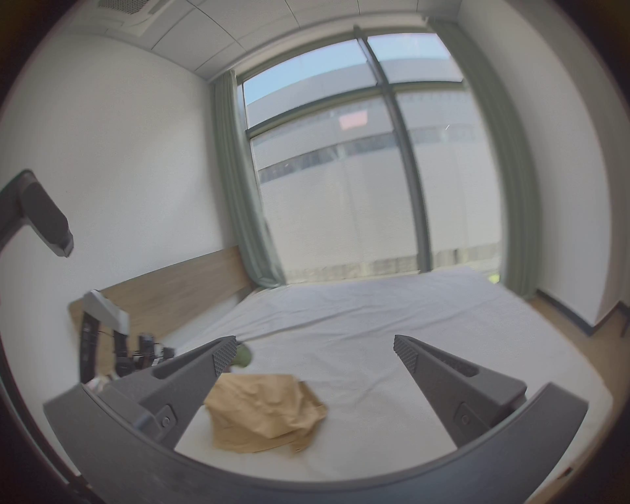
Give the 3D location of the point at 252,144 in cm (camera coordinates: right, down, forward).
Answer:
(-68.2, -116.3, 158.6)

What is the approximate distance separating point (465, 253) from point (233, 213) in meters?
2.10

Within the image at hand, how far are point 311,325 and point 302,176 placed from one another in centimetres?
127.5

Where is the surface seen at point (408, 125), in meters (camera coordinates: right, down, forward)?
(0.770, -1.053, 1.096)

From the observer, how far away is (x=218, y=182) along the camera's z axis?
4.887 feet

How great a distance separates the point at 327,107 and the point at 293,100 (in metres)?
0.38

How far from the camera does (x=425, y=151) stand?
109.3 cm

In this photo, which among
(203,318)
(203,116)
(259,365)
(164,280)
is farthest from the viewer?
(203,116)

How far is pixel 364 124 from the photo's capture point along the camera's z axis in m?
1.27

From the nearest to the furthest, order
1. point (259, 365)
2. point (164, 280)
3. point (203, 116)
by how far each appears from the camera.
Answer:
point (259, 365) < point (164, 280) < point (203, 116)

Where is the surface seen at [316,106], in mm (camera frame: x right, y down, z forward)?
(8, -1354, 1281)

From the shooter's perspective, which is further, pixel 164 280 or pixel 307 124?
pixel 307 124

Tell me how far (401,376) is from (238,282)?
56.61 inches

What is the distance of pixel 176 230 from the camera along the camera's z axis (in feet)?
3.43

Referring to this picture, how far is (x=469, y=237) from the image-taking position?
42.96 inches

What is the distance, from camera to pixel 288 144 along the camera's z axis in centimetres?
148.6

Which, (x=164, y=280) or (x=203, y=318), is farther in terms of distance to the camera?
(x=203, y=318)

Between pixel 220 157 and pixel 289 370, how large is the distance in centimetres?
188.6

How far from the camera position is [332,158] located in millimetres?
1413

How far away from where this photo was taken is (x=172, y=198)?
103.0 cm

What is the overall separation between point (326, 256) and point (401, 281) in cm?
69.9

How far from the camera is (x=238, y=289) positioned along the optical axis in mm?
1458

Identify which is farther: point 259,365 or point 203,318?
point 203,318
